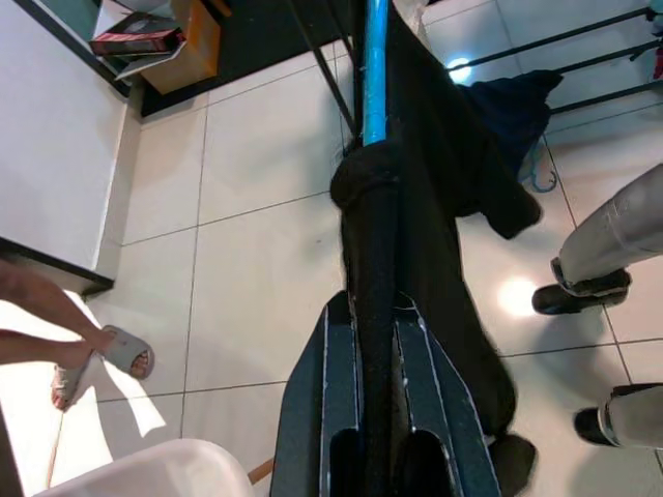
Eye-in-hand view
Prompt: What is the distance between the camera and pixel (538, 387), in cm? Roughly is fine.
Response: 80 cm.

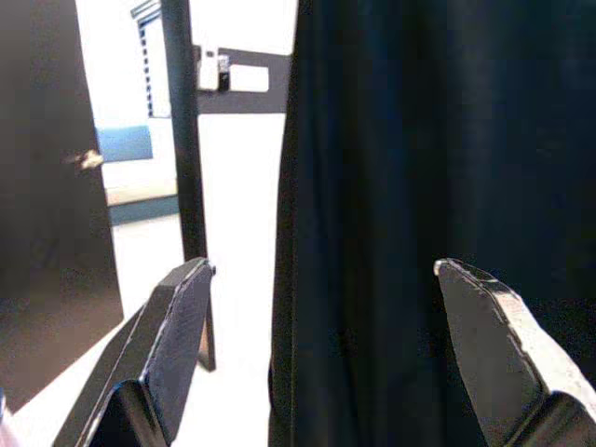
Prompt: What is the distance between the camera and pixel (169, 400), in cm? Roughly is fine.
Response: 8 cm.

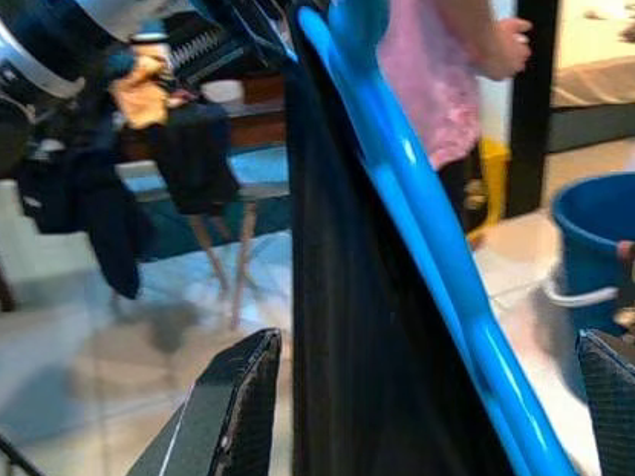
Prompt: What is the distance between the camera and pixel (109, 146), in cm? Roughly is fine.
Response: 121 cm.

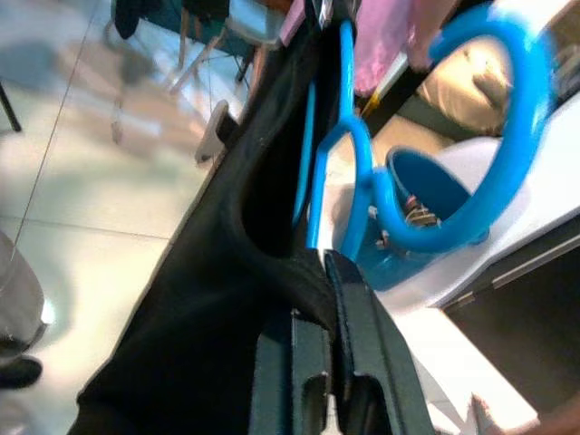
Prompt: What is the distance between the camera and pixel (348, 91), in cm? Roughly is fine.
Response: 16 cm.

